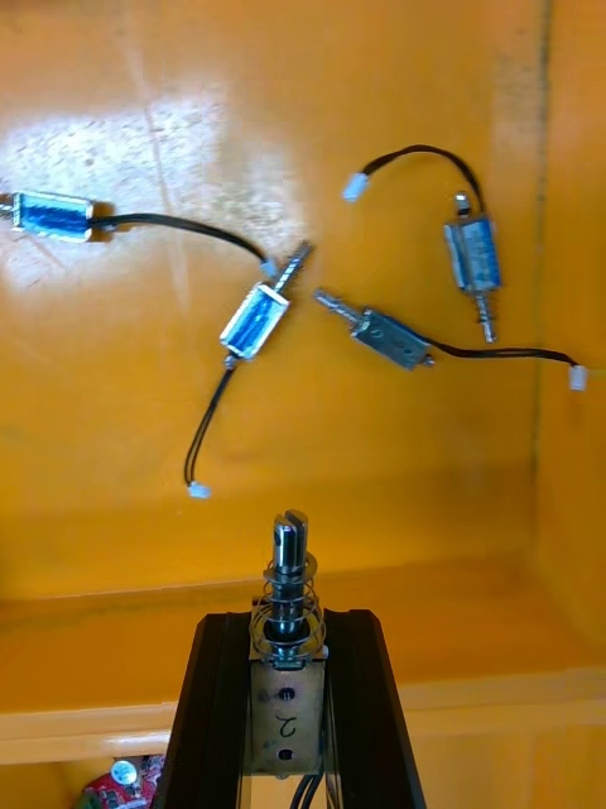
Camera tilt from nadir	20°
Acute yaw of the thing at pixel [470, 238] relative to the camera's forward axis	15°
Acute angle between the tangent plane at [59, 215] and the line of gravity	83°
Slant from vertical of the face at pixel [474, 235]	89°
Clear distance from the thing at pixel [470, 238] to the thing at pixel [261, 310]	5.4 cm
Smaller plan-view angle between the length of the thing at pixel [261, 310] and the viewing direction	34°
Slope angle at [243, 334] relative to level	8°
